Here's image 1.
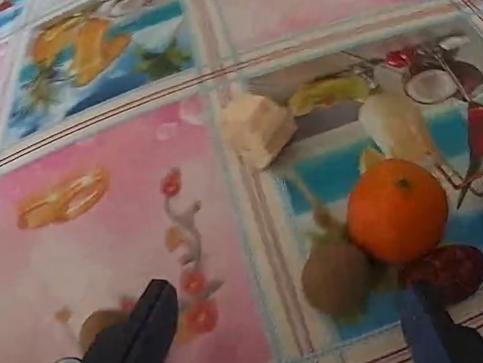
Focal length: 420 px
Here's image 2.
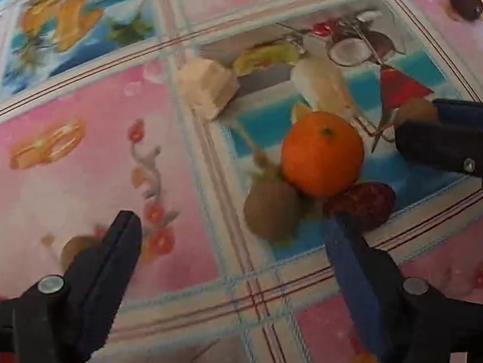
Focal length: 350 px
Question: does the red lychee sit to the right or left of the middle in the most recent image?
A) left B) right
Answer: B)

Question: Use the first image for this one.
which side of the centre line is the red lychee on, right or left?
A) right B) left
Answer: A)

